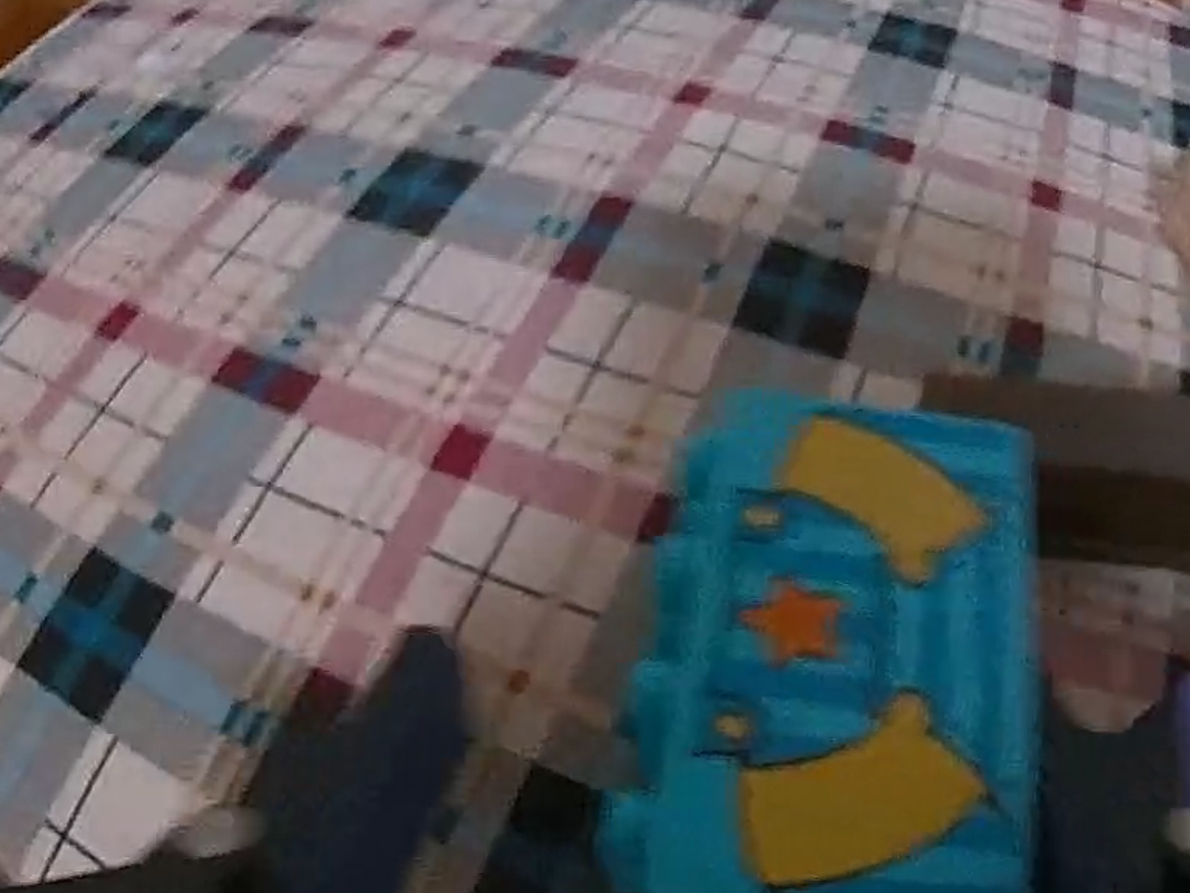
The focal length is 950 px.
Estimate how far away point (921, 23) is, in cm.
24.4
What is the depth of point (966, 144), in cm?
20.8
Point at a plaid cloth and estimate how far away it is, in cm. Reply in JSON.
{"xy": [320, 302], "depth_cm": 16.7}
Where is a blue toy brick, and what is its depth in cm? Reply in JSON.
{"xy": [827, 719], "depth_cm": 9.3}
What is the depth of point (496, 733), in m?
0.12
